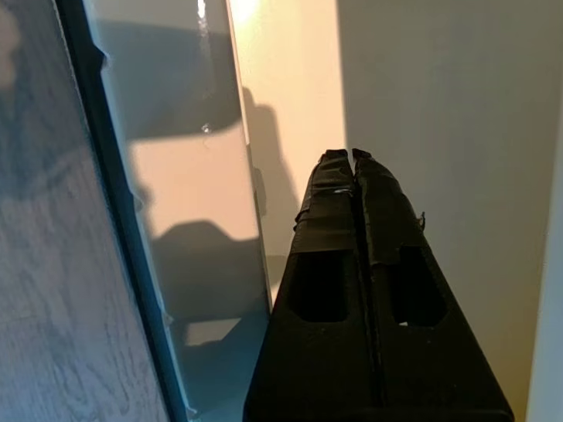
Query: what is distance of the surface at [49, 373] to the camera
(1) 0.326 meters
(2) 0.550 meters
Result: 2
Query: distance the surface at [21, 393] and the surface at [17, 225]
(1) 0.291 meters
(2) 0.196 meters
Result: 2
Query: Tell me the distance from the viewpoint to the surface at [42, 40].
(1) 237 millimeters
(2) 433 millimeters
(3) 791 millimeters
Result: 2
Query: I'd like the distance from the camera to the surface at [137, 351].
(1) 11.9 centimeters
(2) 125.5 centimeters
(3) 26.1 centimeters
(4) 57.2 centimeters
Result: 4
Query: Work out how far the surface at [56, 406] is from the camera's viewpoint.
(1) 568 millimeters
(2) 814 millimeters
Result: 1
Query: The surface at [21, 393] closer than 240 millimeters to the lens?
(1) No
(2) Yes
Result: 1
